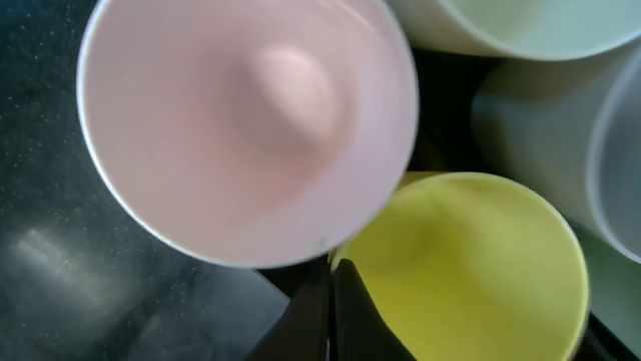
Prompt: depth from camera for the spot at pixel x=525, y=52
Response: about 8 cm

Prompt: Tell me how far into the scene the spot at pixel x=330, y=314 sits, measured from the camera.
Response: about 7 cm

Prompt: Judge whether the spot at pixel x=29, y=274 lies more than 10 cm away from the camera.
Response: yep

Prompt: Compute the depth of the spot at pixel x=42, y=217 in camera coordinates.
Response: about 17 cm

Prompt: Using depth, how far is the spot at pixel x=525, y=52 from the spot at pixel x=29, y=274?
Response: about 24 cm

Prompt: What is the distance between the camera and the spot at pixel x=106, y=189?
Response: about 17 cm

